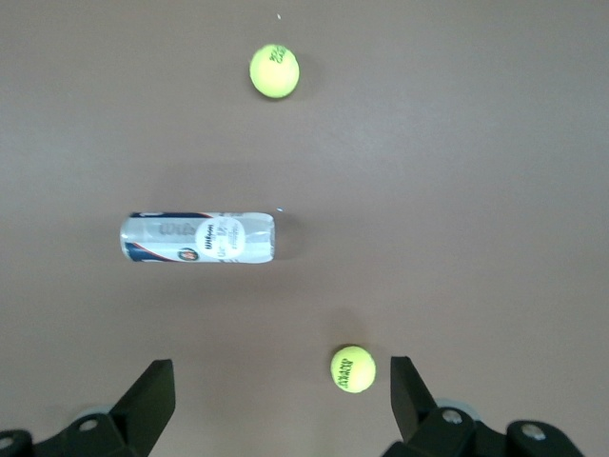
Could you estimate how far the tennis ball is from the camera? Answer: Roughly 21.8 inches.
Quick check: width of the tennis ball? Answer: The tennis ball: about 2.7 inches.
